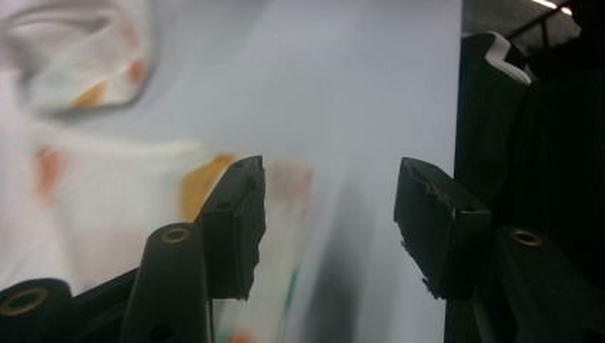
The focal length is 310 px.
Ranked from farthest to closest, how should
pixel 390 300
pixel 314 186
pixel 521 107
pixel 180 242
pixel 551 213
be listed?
pixel 521 107
pixel 551 213
pixel 314 186
pixel 390 300
pixel 180 242

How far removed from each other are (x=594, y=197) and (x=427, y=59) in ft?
0.40

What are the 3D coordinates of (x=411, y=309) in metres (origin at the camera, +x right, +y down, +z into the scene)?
(0.045, 0.056, 0.126)

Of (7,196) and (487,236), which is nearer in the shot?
(487,236)

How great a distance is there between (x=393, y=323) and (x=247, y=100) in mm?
133

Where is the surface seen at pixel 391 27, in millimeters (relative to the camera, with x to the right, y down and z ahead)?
(62, -99, 213)

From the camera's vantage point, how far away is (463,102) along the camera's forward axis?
224mm

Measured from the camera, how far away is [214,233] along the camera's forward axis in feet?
0.24

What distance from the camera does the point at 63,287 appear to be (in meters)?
0.06

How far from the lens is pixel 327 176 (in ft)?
0.51

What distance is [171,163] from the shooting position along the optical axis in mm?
155

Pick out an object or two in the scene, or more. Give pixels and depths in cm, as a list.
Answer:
- blurred cloth (107,200): 14.5 cm
- dark sleeve (501,107): 22.9 cm

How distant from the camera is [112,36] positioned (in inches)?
6.41

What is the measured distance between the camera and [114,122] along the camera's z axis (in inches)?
6.60

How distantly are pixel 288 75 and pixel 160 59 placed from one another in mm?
81

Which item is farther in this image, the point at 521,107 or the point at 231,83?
the point at 521,107

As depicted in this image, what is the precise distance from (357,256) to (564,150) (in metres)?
0.16

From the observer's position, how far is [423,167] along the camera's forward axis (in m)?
0.10
